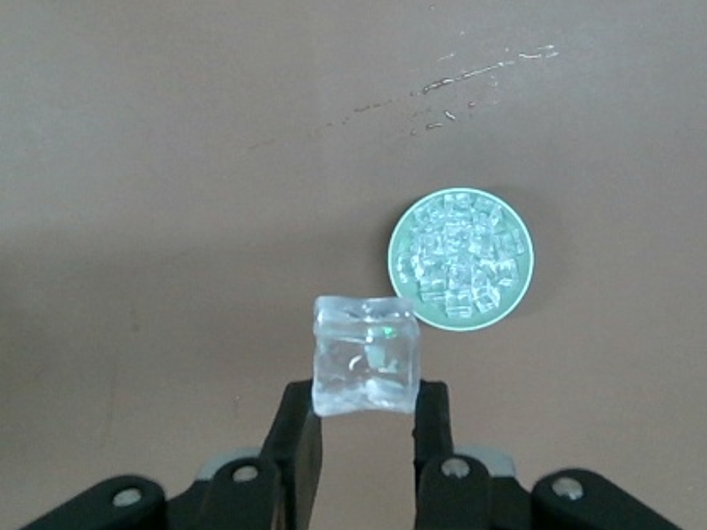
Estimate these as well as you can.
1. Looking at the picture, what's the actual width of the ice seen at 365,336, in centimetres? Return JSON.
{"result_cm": 2.7}
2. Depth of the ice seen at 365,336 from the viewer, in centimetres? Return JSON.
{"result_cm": 17.2}
